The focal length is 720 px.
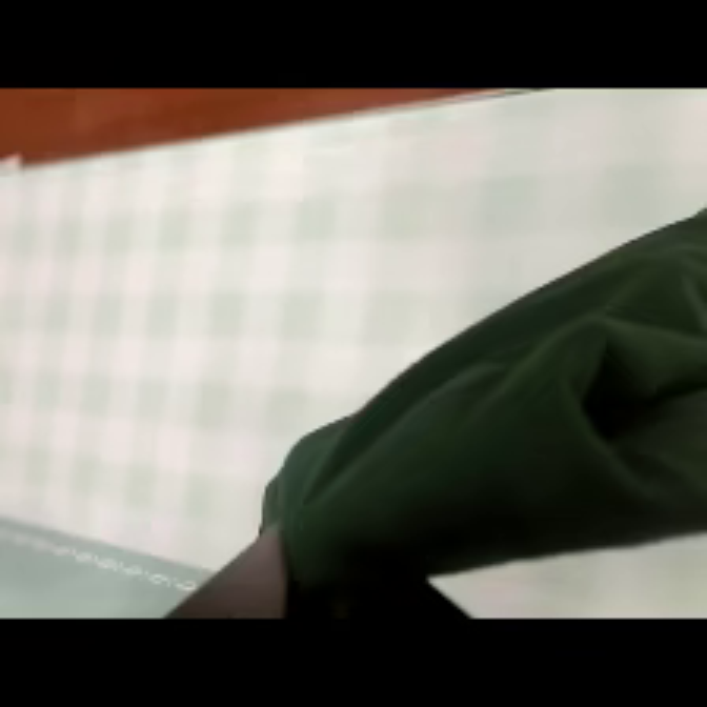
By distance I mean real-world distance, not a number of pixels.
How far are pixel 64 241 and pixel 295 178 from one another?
0.293 metres

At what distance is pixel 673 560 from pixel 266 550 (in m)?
0.350

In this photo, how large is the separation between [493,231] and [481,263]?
23 millimetres

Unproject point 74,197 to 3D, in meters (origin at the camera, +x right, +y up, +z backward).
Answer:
(-0.241, 0.203, -0.751)

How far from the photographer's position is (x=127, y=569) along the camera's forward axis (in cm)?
67.4

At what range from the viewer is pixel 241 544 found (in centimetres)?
59.9

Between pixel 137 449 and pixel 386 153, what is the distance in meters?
0.346

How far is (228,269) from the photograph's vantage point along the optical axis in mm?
624

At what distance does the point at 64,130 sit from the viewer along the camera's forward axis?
2.517ft

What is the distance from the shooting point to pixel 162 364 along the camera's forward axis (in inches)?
26.05

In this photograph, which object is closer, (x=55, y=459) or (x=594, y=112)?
(x=594, y=112)

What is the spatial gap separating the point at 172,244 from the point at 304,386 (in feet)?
0.663

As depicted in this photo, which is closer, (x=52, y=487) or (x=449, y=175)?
(x=449, y=175)

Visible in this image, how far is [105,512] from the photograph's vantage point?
694 millimetres

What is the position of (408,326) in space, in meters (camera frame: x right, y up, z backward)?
(0.074, 0.048, -0.525)

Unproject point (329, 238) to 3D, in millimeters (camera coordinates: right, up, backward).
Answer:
(18, 121, -567)

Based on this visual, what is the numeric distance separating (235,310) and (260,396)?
0.259ft

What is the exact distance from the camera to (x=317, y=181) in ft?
1.895

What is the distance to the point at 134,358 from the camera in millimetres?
684

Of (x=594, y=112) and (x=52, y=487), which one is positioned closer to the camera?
(x=594, y=112)

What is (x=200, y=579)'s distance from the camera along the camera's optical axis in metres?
0.622
